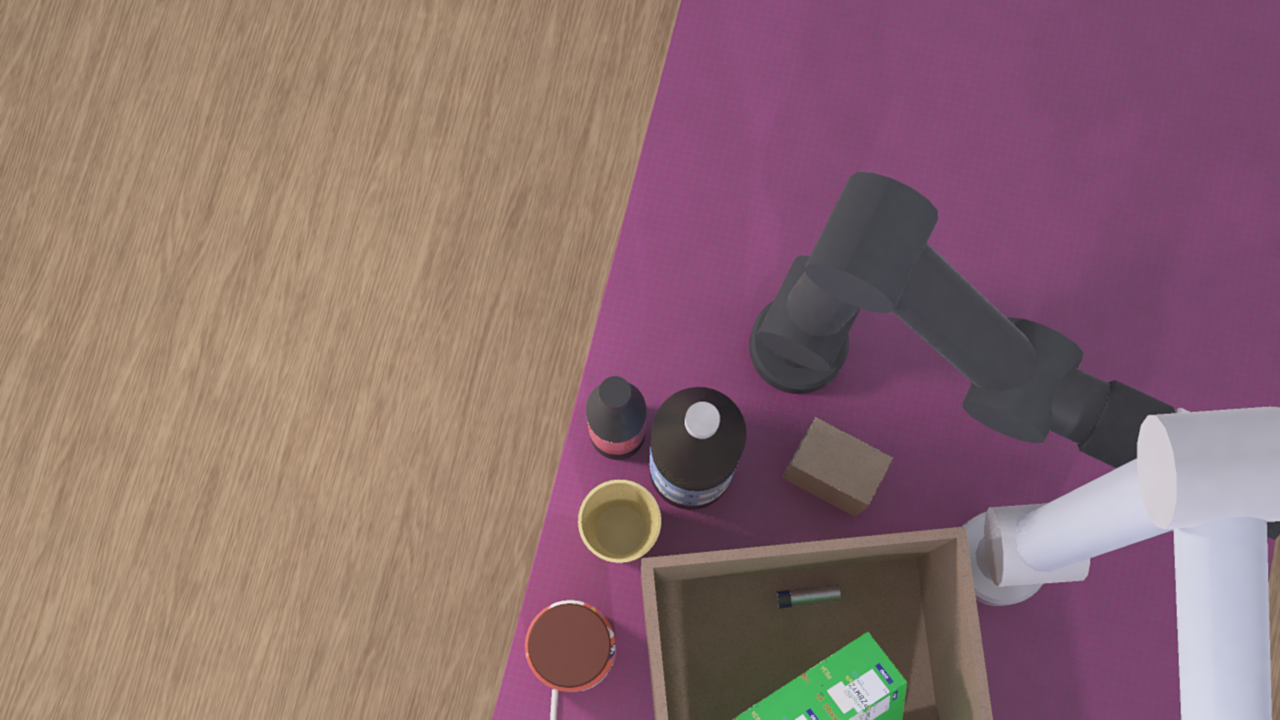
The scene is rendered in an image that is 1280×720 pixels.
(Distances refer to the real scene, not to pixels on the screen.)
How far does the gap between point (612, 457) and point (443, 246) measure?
0.95m

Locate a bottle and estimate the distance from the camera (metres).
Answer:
[695, 447], 1.420 metres

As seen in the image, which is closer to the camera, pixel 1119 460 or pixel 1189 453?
pixel 1189 453

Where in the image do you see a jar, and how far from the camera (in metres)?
(570, 646), 1.557 metres

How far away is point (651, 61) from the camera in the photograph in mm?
2611

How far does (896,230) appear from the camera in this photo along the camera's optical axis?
4.135 ft

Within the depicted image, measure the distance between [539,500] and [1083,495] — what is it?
131.2cm

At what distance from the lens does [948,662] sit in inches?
61.18

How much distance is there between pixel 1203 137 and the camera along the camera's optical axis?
177.4cm

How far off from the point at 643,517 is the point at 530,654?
20.2cm

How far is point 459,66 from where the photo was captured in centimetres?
260.8

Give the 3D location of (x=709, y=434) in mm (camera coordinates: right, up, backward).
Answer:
(61, -65, -1389)

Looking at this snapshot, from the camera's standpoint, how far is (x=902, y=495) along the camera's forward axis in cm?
168.9

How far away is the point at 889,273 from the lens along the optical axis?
1258 millimetres

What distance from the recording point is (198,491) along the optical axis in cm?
246.1

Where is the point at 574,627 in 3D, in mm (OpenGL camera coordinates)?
(-64, -263, -1561)

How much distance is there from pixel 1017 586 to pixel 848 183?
0.55m

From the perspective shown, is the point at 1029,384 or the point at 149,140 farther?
the point at 149,140

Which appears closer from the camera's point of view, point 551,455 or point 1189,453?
point 1189,453
